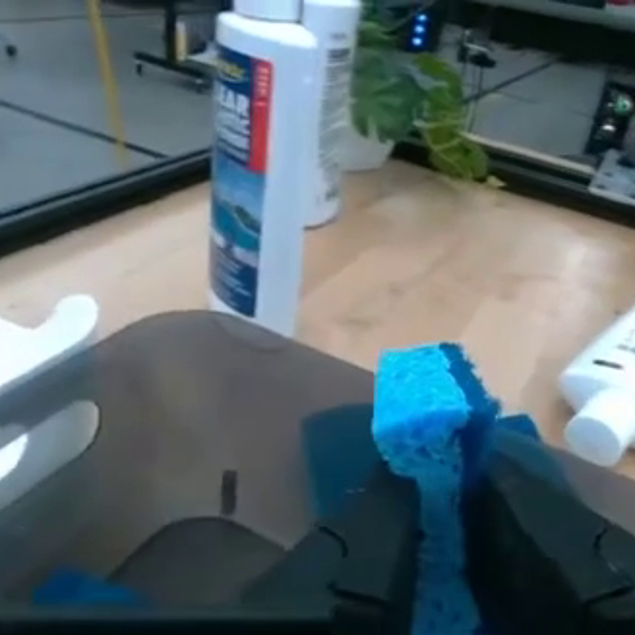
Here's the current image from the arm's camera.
To be centred horizontally in the shot, must the white cap seen at <603, 428> move to the right or to the left? Format: JSON
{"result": "left"}
What depth direction, closer to the camera or farther from it, takes the sponge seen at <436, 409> to the white cap seen at <603, 428>? Format: JSON
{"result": "farther"}
Which direction, right or left, would a robot push the white cap seen at <603, 428> to get it to the sponge? Format: JSON
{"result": "left"}
